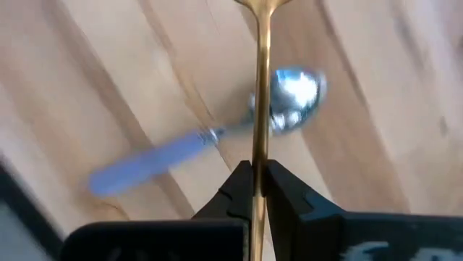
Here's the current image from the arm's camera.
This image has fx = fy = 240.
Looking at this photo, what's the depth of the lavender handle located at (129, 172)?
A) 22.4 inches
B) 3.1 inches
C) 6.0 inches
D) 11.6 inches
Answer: C
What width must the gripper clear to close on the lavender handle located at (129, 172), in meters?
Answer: 0.016 meters
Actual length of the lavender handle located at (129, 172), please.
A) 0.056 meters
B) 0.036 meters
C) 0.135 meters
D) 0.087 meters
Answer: D
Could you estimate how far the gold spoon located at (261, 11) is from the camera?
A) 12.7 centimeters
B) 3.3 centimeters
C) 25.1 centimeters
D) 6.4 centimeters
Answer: A
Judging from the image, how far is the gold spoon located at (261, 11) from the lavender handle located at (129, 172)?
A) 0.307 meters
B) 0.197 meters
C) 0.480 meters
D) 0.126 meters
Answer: D
